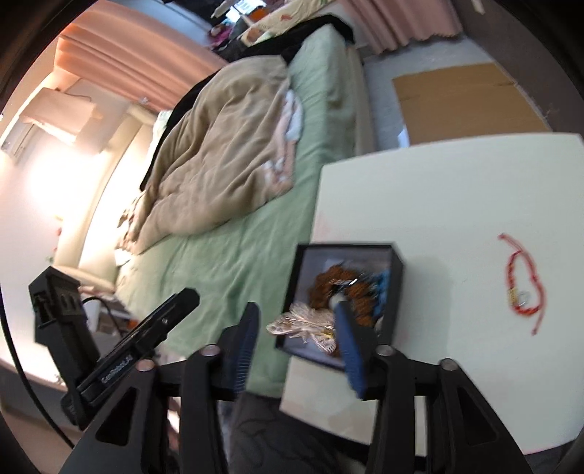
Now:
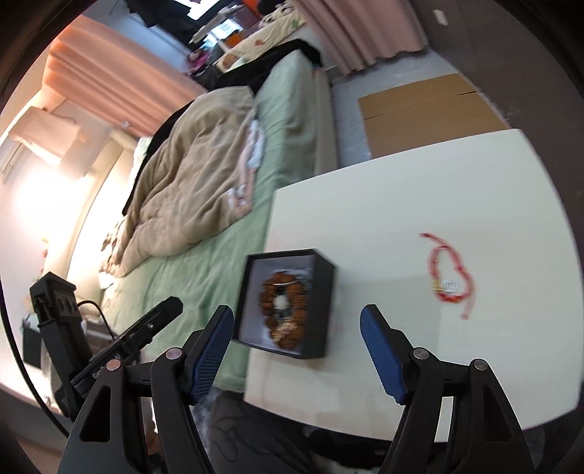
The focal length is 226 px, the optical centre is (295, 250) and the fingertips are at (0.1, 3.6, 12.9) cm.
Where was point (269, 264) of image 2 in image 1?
[322, 255]
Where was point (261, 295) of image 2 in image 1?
[310, 291]
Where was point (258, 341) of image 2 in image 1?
[304, 347]
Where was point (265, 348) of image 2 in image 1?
[309, 356]
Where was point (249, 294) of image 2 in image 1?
[298, 290]
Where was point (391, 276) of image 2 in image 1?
[465, 280]
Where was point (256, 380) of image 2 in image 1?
[296, 389]
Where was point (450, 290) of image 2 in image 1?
[523, 302]
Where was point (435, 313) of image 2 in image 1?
[508, 327]
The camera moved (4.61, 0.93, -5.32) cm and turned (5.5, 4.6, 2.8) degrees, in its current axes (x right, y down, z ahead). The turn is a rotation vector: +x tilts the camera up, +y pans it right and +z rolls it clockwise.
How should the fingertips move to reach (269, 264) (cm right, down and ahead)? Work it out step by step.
In image 1: (322, 255)
Lens distortion: small
Corrected for the turn = (322, 255) rotated by (-5.5, -4.6, -2.8) degrees = (305, 276)
Parallax in x = 305 - 269 = 36 px
Pixels from centre = 305 - 295 = 10 px
Depth = (focal length × move right - pixels from centre × move ahead) / parallax = (226 × 4.61 - 10 × (-5.32)) / 36 = (1041.86 - (-53.2)) / 36 = 1095.06 / 36 = 30.4 cm
Right of the camera = (x - centre x) × depth / focal length = (269 - 295) × 30.4 / 226 = -3.5 cm
Down from the camera = (y - centre y) × depth / focal length = (264 - 250) × 30.4 / 226 = 1.9 cm
From the fingertips = (right, down, depth) - fingertips = (-3.5, 1.9, 30.4) - (0.1, 3.6, 12.9) = (-3.6, -1.7, 17.5) cm
Between the fingers? no
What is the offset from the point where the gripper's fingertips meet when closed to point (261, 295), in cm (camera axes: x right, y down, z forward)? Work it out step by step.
In image 1: (310, 291)
Lens distortion: small
Corrected for the turn = (310, 291) rotated by (-5.5, -4.6, -2.8) degrees = (295, 313)
Parallax in x = 295 - 261 = 34 px
Pixels from centre = 295 - 295 = 0 px
Depth = (focal length × move right - pixels from centre × move ahead) / parallax = (226 × 4.61 - 0 × (-5.32)) / 34 = (1041.86 - 0) / 34 = 1041.86 / 34 = 30.6 cm
Right of the camera = (x - centre x) × depth / focal length = (261 - 295) × 30.6 / 226 = -4.6 cm
Down from the camera = (y - centre y) × depth / focal length = (295 - 250) × 30.6 / 226 = 6.1 cm
From the fingertips = (right, down, depth) - fingertips = (-4.6, 6.1, 30.6) - (0.1, 3.6, 12.9) = (-4.7, 2.5, 17.7) cm
Between the fingers? no
